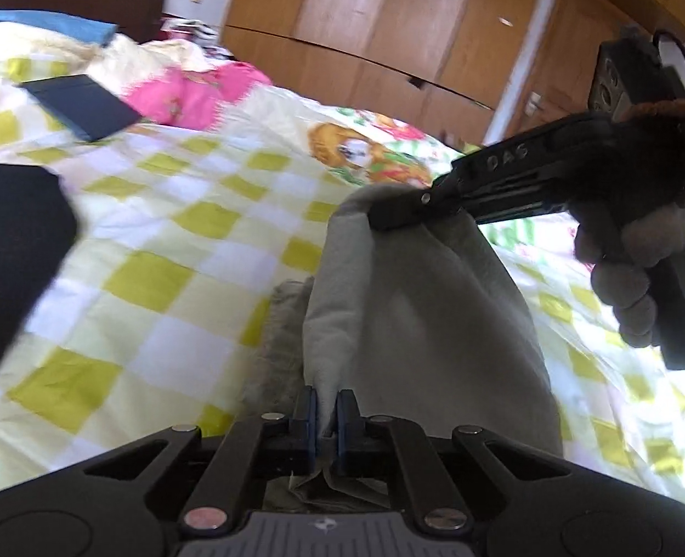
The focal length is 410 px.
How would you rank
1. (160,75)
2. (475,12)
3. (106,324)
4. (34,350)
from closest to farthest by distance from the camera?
(34,350)
(106,324)
(160,75)
(475,12)

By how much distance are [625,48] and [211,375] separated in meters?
0.293

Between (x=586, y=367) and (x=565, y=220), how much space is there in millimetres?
688

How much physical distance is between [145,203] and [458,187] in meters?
0.305

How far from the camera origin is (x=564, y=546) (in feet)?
0.153

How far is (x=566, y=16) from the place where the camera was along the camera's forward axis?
220.6cm

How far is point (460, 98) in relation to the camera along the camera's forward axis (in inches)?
84.77

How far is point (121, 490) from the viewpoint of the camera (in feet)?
0.193

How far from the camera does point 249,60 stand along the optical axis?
2127mm

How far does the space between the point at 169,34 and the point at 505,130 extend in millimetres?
2366

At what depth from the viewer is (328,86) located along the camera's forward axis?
2182 millimetres

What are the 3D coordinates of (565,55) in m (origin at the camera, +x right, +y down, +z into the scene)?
(1.653, -1.663, 2.358)

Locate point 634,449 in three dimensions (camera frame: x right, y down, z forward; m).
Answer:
(0.307, 0.170, 0.316)

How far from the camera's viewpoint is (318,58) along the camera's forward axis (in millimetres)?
2103

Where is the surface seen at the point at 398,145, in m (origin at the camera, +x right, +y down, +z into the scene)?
(0.152, -0.359, 1.055)

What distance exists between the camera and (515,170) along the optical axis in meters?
0.179

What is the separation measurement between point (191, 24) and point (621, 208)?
164.2 centimetres

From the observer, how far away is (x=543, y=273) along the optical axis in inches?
25.06

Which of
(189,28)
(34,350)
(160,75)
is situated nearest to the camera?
(34,350)

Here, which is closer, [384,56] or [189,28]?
[189,28]

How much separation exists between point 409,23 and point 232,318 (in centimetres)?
226.4

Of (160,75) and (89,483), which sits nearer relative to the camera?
(89,483)

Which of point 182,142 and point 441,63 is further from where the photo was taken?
point 441,63
